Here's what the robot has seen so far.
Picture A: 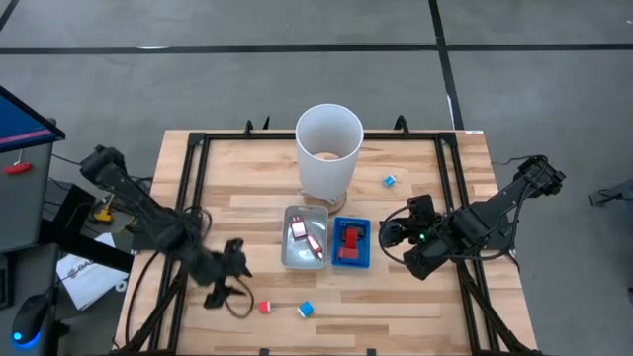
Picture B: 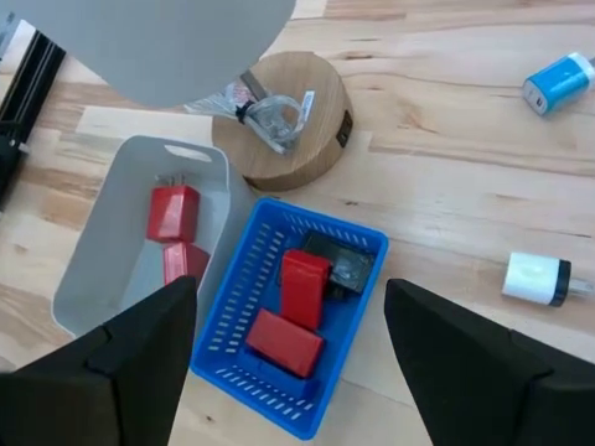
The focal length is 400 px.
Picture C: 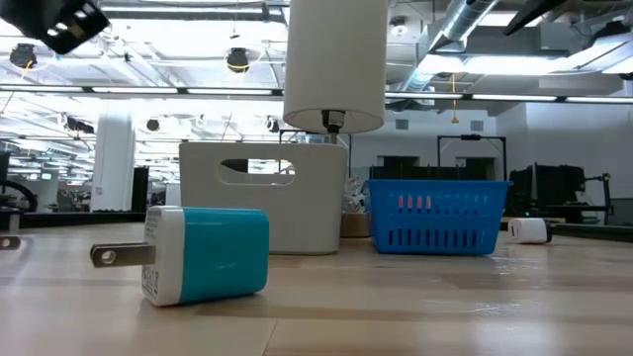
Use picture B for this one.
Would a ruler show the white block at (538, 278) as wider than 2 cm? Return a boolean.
True
